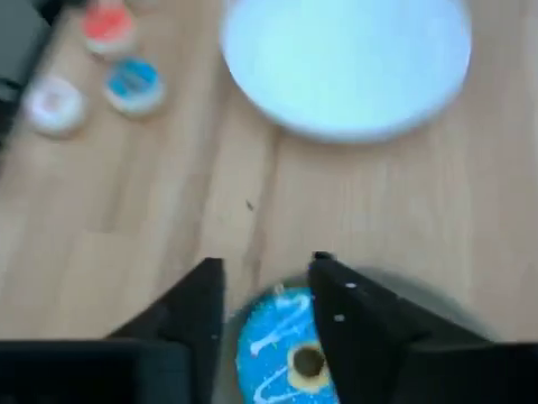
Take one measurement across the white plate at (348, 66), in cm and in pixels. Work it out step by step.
True size ≈ 17.6 cm
Opposite edges: (230, 70), (466, 70)
Size in pixels = 466 - 230 = 236 px
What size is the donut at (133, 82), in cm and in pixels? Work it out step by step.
True size ≈ 4.6 cm
Opposite edges: (114, 106), (153, 68)
Size in pixels = sqrt((153 - 114)^2 + (106 - 68)^2) = 54 px
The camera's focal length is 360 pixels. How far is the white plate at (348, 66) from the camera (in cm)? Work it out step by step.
Distance = focal length * true size / size in pixels = 360 * 17.6 / 236 = 26.8 cm
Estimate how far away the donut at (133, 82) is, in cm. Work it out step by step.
Distance = focal length * true size / size in pixels = 360 * 4.6 / 54 = 30.7 cm
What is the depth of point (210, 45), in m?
0.324
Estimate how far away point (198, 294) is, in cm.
7.5
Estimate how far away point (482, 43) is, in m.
0.300
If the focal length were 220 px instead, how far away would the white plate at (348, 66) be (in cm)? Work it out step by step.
Distance = focal length * true size / size in pixels = 220 * 17.6 / 236 = 16.4 cm
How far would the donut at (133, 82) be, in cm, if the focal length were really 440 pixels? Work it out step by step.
Distance = focal length * true size / size in pixels = 440 * 4.6 / 54 = 37.5 cm
